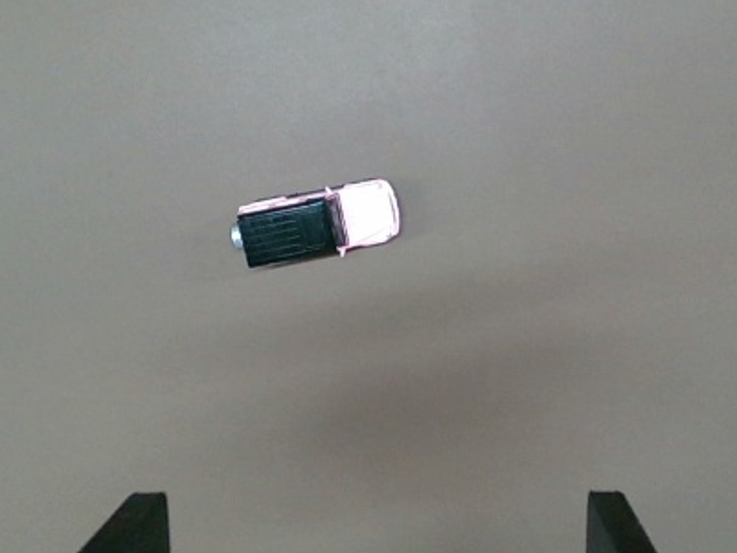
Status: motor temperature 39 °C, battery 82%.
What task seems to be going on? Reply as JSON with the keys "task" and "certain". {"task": "possibly reaching for a toy vehicle to pick it up", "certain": false}
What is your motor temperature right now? My motor temperature is 39 °C.
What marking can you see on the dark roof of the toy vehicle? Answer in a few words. Parallel ridges or lines
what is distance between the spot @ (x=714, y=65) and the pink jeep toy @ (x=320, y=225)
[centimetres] The straight-line distance between the spot @ (x=714, y=65) and the pink jeep toy @ (x=320, y=225) is 34.5 cm.
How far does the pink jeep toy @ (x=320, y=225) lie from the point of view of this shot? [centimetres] In camera coordinates, the pink jeep toy @ (x=320, y=225) has a depth of 56.0 cm.
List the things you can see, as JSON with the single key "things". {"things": ["toy jeep", "plain grey-brown surface", "two dark gripper fingertips"]}
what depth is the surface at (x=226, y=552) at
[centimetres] The z-distance from the camera to the surface at (x=226, y=552) is 66.1 cm.
